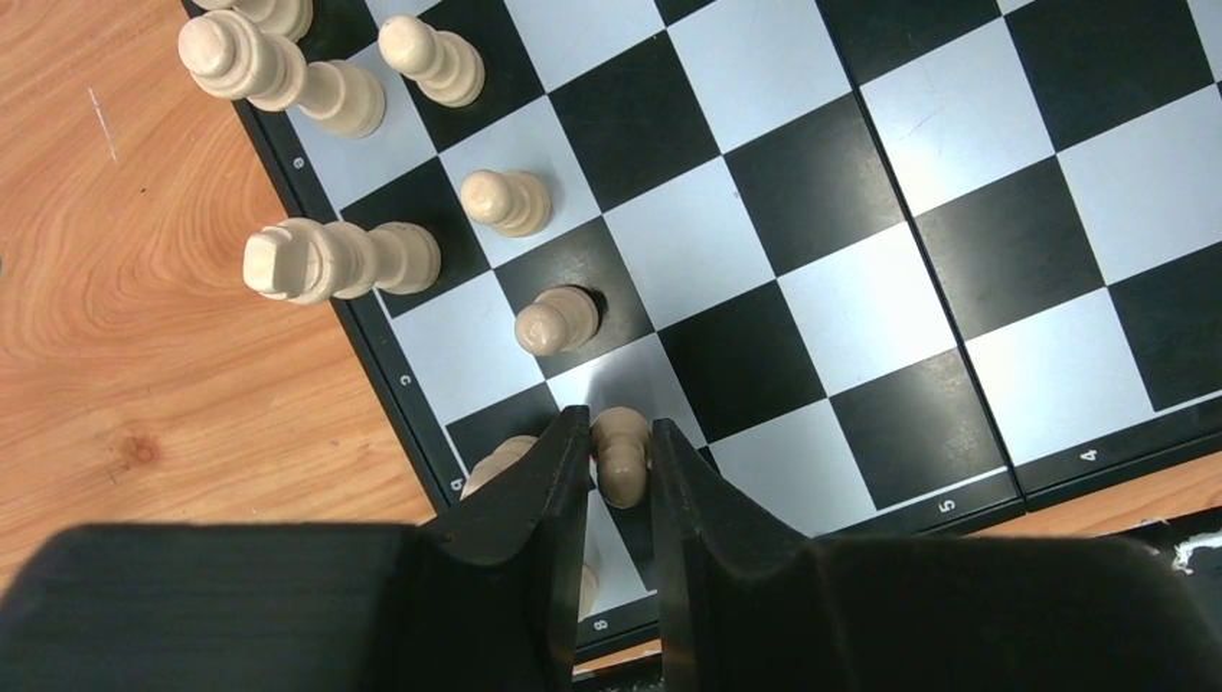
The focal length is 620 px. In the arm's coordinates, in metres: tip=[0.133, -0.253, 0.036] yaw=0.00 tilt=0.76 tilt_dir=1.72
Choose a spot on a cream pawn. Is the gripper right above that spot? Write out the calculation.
Cream pawn: at (624, 456)
Where the gripper would land: (619, 429)
Gap right in the image ≈ 0.004 m
Gap up in the image ≈ -0.002 m
Image right, in the arm's axes = (cos(yaw), sin(yaw)) = (cos(0.00), sin(0.00)) = (1.000, 0.000)
Image up, in the arm's axes = (-sin(yaw), cos(yaw)) = (0.000, 1.000)
Move = gap right * image right + gap up * image up = 0.004 * (1.000, 0.000) + (-0.002) * (0.000, 1.000) = (0.004, -0.002) m
New position = tip + move = (0.133, -0.253) + (0.004, -0.002) = (0.137, -0.255) m
Length of the move = sqrt(0.004^2 + (-0.002)^2) = 0.004 m
Lined up (within 0.02 m)? 0.004 < 0.02, so yes
